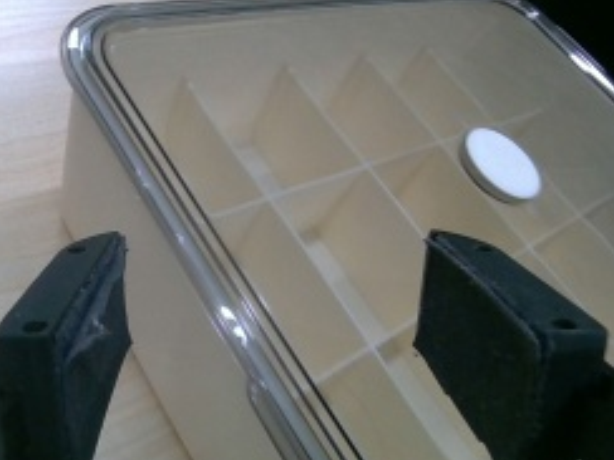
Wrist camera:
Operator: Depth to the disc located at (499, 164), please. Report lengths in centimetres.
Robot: roughly 22.9 cm
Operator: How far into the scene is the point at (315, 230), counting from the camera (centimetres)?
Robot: roughly 26.5 cm
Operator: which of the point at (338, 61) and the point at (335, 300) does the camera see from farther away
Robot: the point at (338, 61)
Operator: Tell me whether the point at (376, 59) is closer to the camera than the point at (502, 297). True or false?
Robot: false
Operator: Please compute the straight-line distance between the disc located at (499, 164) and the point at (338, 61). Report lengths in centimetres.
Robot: roughly 10.1 cm
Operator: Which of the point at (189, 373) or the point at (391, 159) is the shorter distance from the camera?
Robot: the point at (189, 373)
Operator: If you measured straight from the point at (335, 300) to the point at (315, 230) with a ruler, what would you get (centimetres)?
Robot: roughly 7.6 cm
